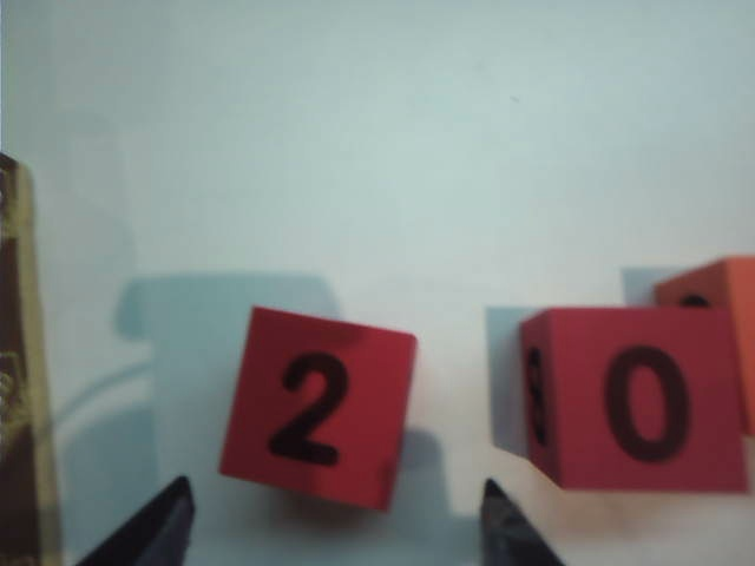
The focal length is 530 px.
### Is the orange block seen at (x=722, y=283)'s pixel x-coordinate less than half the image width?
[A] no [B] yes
A

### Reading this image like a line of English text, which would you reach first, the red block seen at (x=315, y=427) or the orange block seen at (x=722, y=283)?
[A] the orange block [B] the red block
B

